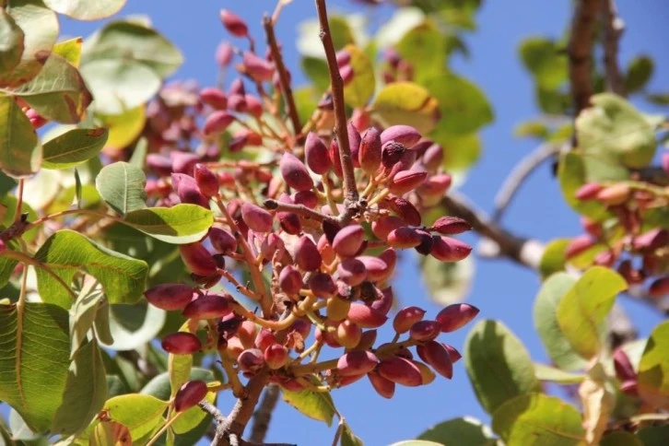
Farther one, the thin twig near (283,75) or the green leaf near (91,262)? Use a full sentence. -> Looking at the thin twig near (283,75) and the green leaf near (91,262), the one further back is the thin twig.
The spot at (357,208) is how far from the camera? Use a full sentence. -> Along the camera's viewing axis, the spot at (357,208) is 0.508 m out.
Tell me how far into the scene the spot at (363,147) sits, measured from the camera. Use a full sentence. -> The spot at (363,147) lies at roughly 0.516 m from the camera.
